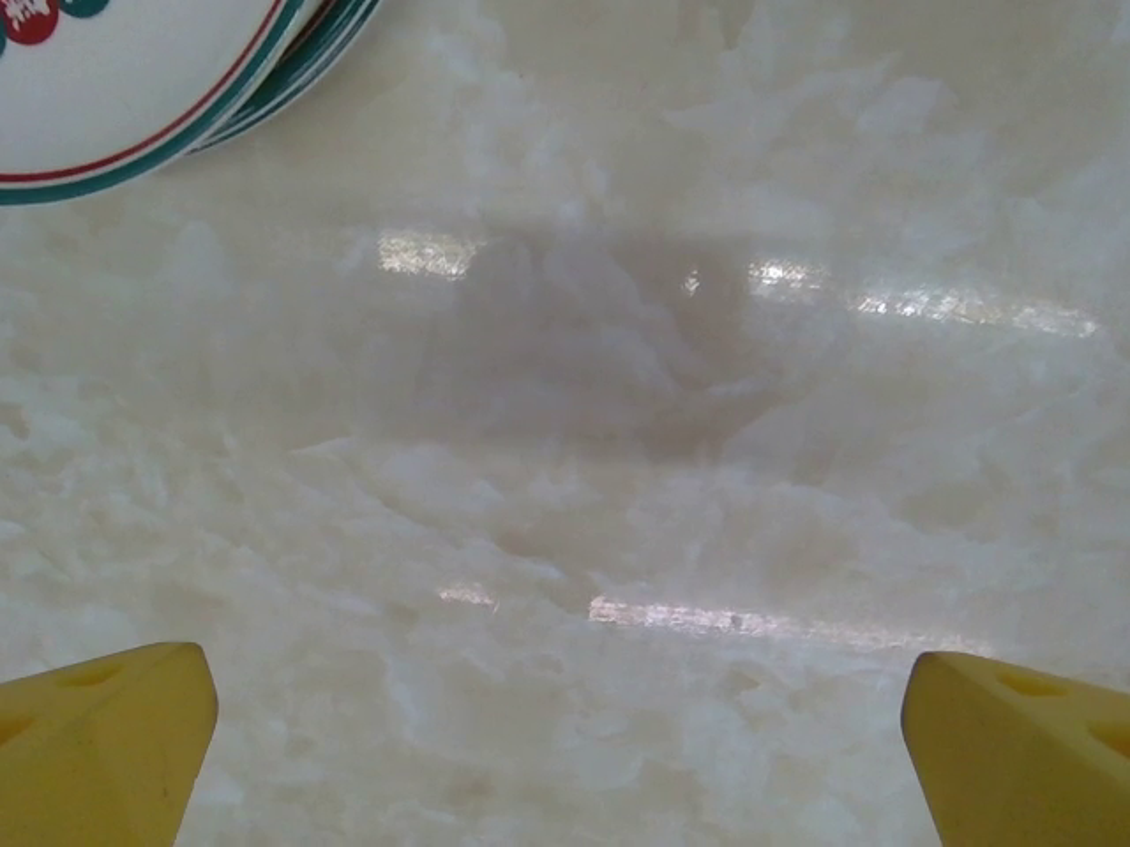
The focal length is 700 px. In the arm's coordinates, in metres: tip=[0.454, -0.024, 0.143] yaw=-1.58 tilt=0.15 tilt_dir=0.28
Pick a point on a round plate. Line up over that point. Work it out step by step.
Round plate: at (115, 83)
Spot straight below the gripper: (576, 414)
Error right in the image ≈ -0.107 m
Error up in the image ≈ 0.088 m
Image right, in the arm's axes = (cos(yaw), sin(yaw)) = (cos(-1.58), sin(-1.58)) = (-0.009, -1.000)
Image up, in the arm's axes = (-sin(yaw), cos(yaw)) = (1.000, -0.009)
Move = error right · image right + error up · image up = -0.107 · (-0.009, -1.000) + 0.088 · (1.000, -0.009) = (0.089, 0.106) m
Goal = tip + move = (0.454, -0.024) + (0.089, 0.106) = (0.543, 0.082) m
Distance to move = √(0.089² + 0.106²) = 0.138 m
Lined up before moving (within 0.02 m)? 0.138 ≥ 0.02, so no
